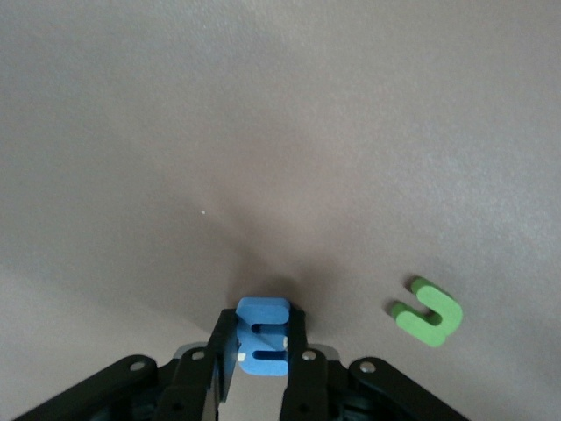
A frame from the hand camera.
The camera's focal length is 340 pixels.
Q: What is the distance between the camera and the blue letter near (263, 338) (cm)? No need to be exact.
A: 15 centimeters
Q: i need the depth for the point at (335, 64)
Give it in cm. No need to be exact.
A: 13 centimeters
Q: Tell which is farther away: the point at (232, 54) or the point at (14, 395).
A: The point at (14, 395)
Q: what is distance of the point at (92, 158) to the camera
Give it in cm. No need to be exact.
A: 14 centimeters
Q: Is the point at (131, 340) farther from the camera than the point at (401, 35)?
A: Yes
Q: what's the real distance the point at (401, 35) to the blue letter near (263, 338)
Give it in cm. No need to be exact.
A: 13 centimeters
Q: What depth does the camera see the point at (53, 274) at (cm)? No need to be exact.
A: 16 centimeters
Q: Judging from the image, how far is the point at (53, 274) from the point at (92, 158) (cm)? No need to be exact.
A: 6 centimeters
